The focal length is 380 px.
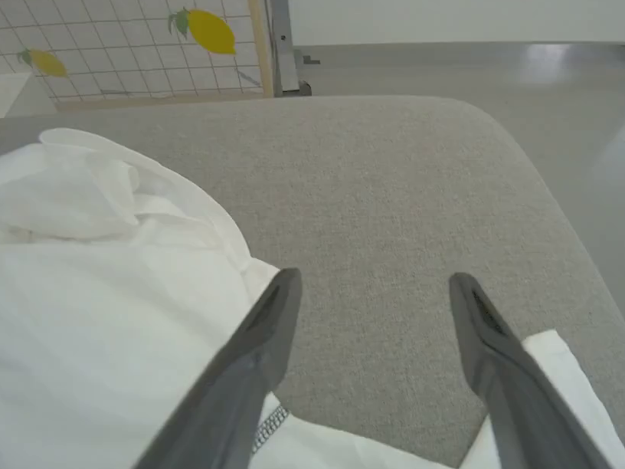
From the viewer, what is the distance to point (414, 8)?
928mm

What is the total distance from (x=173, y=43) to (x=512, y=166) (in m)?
0.724

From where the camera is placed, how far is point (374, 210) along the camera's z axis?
0.962 feet

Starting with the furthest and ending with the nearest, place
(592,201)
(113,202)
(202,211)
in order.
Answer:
(592,201)
(202,211)
(113,202)

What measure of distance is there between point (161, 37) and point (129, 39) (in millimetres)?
62

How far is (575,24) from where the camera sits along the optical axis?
96.3 centimetres

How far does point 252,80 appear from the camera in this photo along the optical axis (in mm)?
868

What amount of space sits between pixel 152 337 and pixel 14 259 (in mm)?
93

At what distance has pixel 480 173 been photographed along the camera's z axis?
1.082 feet

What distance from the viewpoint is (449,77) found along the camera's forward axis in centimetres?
108.4

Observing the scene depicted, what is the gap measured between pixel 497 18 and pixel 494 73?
17.3 cm

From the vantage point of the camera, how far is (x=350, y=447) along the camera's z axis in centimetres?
18.7

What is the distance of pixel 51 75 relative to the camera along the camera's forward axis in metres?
0.841

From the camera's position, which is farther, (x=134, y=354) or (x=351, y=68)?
(x=351, y=68)

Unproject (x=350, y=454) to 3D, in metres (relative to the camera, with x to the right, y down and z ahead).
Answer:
(0.019, 0.111, 0.185)

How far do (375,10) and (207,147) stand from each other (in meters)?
0.799

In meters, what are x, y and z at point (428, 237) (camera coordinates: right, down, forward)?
(0.089, 0.003, 0.281)

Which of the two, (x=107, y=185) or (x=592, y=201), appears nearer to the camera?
(x=107, y=185)

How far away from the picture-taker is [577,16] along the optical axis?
37.28 inches

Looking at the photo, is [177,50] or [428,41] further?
[428,41]

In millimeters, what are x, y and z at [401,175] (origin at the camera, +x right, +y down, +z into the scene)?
(77, -51, 320)

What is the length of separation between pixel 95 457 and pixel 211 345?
0.072m

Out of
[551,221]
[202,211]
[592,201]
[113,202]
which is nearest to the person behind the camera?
[113,202]
